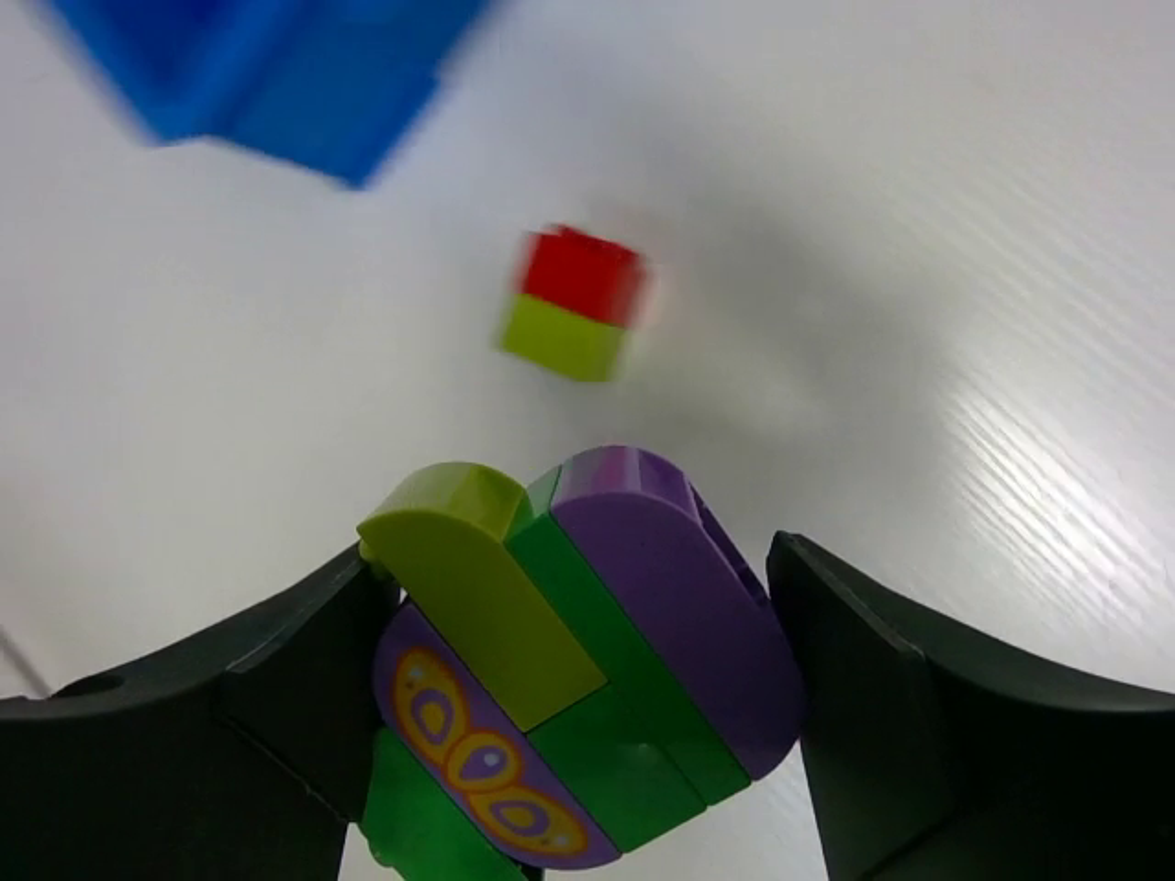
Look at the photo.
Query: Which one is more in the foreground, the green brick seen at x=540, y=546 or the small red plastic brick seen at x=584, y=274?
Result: the green brick
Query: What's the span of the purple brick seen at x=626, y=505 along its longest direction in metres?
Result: around 0.06 meters
